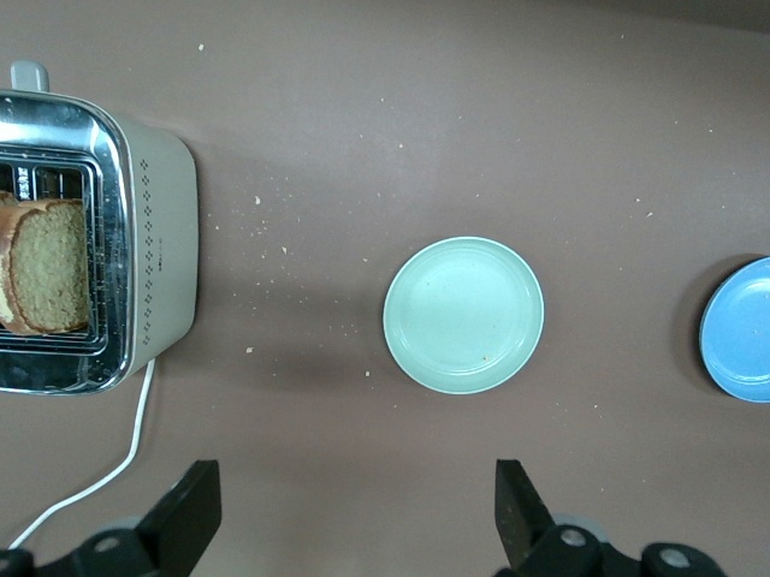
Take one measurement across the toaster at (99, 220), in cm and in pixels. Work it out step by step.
True size ≈ 23.4 cm
Edges: (99, 107), (99, 390)
Size in the image = 390 - 107 = 283 px
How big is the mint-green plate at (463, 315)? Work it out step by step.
True size ≈ 19.7 cm
Edges: (384, 315), (543, 315)
Size in the image = 543 - 384 = 159 px
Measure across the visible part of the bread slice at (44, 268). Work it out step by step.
True size ≈ 10.3 cm
Edges: (44, 201), (44, 333)
Size in the image = 333 - 201 = 132 px
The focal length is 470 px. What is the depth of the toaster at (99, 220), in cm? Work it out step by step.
Distance = focal length · true size / size in the image = 470 · 23.4 / 283 = 38.9 cm
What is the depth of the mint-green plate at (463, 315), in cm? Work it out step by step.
Distance = focal length · true size / size in the image = 470 · 19.7 / 159 = 58.2 cm
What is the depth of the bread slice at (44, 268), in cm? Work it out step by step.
Distance = focal length · true size / size in the image = 470 · 10.3 / 132 = 36.7 cm
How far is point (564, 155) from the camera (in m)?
0.561
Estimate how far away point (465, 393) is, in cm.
59.3
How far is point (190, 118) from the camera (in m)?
0.528
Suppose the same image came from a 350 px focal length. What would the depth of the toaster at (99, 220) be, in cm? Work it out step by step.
Distance = focal length · true size / size in the image = 350 · 23.4 / 283 = 28.9 cm
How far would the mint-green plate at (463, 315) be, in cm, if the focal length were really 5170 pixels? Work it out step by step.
Distance = focal length · true size / size in the image = 5170 · 19.7 / 159 = 640.6 cm
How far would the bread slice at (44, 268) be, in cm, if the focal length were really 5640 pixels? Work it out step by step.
Distance = focal length · true size / size in the image = 5640 · 10.3 / 132 = 440.1 cm
